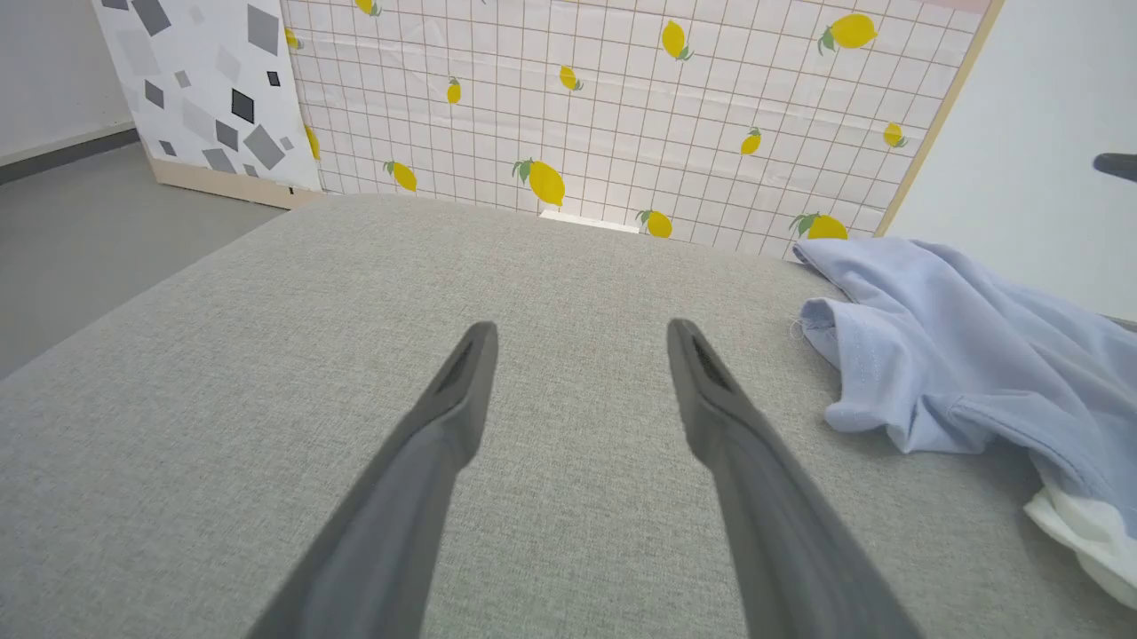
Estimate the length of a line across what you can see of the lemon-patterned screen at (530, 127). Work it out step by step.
Physical size: about 127.2 cm
Opposite edges: (307, 127), (932, 127)
Size in pixels = 932 - 307 = 625 px
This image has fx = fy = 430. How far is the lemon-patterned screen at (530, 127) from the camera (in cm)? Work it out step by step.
Depth = focal length * physical size / size in pixels = 430 * 127.2 / 625 = 87.5 cm
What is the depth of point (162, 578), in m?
0.16
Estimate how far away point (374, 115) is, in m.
0.95
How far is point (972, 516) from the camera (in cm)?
19.8
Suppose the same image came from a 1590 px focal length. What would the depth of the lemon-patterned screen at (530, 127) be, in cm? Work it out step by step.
Depth = focal length * physical size / size in pixels = 1590 * 127.2 / 625 = 323.6 cm
